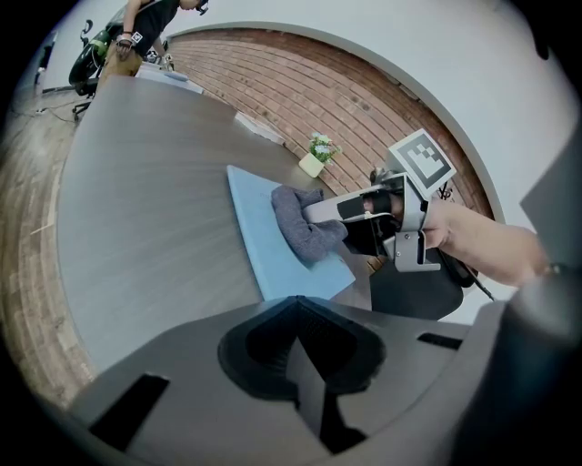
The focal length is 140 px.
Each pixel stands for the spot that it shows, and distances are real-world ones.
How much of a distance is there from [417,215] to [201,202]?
22.1cm

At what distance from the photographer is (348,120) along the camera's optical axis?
1.816ft

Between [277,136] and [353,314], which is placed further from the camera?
[277,136]

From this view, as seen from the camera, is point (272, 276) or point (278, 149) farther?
point (278, 149)

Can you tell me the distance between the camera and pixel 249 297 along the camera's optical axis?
10.1 cm

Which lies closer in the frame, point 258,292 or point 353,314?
point 353,314

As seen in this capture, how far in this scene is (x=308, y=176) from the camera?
0.555m

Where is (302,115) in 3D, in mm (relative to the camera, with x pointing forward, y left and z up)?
(626, -50, 634)

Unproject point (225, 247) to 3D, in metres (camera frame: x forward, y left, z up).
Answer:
(0.116, 0.061, -0.015)

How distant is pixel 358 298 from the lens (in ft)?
0.650

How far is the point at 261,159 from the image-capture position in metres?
0.323

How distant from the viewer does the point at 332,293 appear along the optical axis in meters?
0.154

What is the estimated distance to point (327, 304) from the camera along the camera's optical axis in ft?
0.287

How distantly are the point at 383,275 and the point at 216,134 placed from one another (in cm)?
76.4

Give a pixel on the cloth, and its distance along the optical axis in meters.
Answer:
(299, 227), 0.159 meters

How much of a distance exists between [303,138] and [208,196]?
2.357 ft

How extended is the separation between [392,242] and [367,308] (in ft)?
0.430

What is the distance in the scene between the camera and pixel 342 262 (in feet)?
0.708
